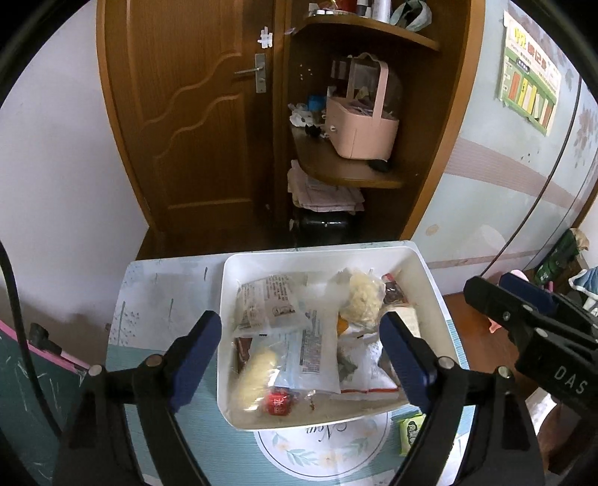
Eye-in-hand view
Input: Say the depth of the pale bread roll at column 258, row 378. Report lengths in mm. Digits only.
Output: 227
Input: So how far away from us is the table at column 157, row 299 in this picture, in mm? Digits only.
Output: 372
Input: What depth would a depth sensor at the camera report for the white bin at column 418, row 269, in mm? Digits only.
Output: 347
Input: What's the z-distance of the spot at pixel column 338, row 217 from the camera, in mm? Digits only.
Output: 927
Input: Work out how much farther the spot at pixel column 301, row 170 lies from the camera than the spot at pixel column 383, row 369 does. Report lengths in mm. Digits only.
Output: 738
Input: is the spot at pixel column 250, row 325 more distant from the lens than the spot at pixel column 391, row 329
(Y/N)
Output: Y
Input: Work out how far the red wrapped candy at column 278, row 402 is from the camera's viewpoint. Report lengths in mm. Digits only.
Output: 253
Input: From where this photo was taken, how far away is the spot at pixel column 278, row 329, in mm? Digits only.
Output: 292
